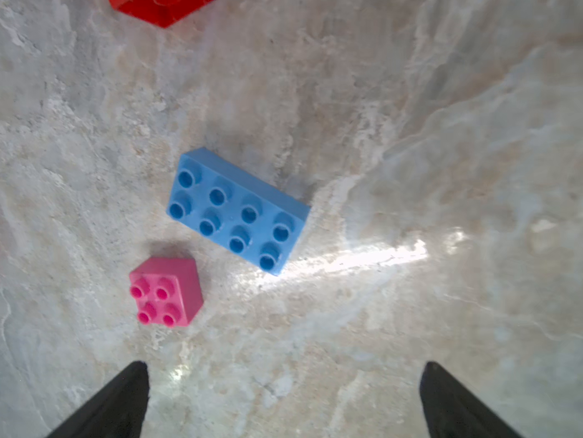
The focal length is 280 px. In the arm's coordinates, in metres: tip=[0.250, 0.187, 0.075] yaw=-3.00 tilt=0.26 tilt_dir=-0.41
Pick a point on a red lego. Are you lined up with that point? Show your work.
Red lego: pixel (166, 286)
Where the gripper would land: (318, 276)
Offset right in the image ≈ -0.078 m
Offset up in the image ≈ -0.004 m
Image right, in the arm's axes = (cos(yaw), sin(yaw)) = (cos(-3.00), sin(-3.00)) = (-0.990, -0.141)
Image up, in the arm's axes = (-sin(yaw), cos(yaw)) = (0.141, -0.990)
Move = offset right × image right + offset up × image up = -0.078 × (-0.990, -0.141) + (-0.004) × (0.141, -0.990) = (0.077, 0.015) m
New position = tip + move = (0.250, 0.187) + (0.077, 0.015) = (0.327, 0.202) m
Distance to move = √(0.077² + 0.015²) = 0.078 m
Lined up (within 0.02 m)? 0.078 ≥ 0.02, so no
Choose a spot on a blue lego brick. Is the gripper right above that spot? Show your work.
Blue lego brick: pixel (224, 203)
Where the gripper would land: (318, 276)
Offset right in the image ≈ -0.040 m
Offset up in the image ≈ 0.042 m
Image right, in the arm's axes = (cos(yaw), sin(yaw)) = (cos(-3.00), sin(-3.00)) = (-0.990, -0.141)
Image up, in the arm's axes = (-sin(yaw), cos(yaw)) = (0.141, -0.990)
Move = offset right × image right + offset up × image up = -0.040 × (-0.990, -0.141) + 0.042 × (0.141, -0.990) = (0.046, -0.036) m
New position = tip + move = (0.250, 0.187) + (0.046, -0.036) = (0.296, 0.151) m
Distance to move = √(0.046² + (-0.036)²) = 0.058 m
Lined up (within 0.02 m)? 0.058 ≥ 0.02, so no
